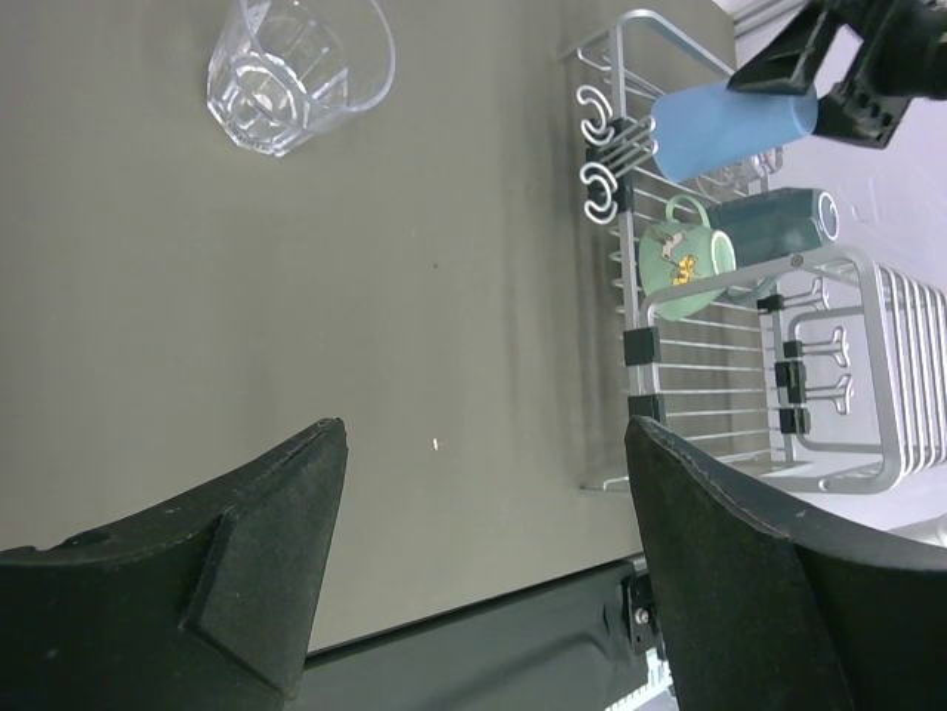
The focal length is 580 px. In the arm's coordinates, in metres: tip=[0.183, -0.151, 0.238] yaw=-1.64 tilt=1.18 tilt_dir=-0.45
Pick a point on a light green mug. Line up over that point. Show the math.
Light green mug: at (678, 252)
Spot straight below the gripper: (214, 443)
Offset right in the picture ~ 0.356 m
Offset up in the picture ~ 0.170 m
Picture right, in the arm's axes = (cos(yaw), sin(yaw)) = (cos(-1.64), sin(-1.64)) = (-0.069, -0.998)
Picture up, in the arm's axes = (-sin(yaw), cos(yaw)) = (0.998, -0.069)
Move = offset right * picture right + offset up * picture up = 0.356 * (-0.069, -0.998) + 0.170 * (0.998, -0.069) = (0.145, -0.367) m
Goal = tip + move = (0.183, -0.151) + (0.145, -0.367) = (0.328, -0.518) m
Distance to move = sqrt(0.145**2 + (-0.367)**2) = 0.395 m
Already lined up (within 0.02 m)? 0.395 >= 0.02, so no
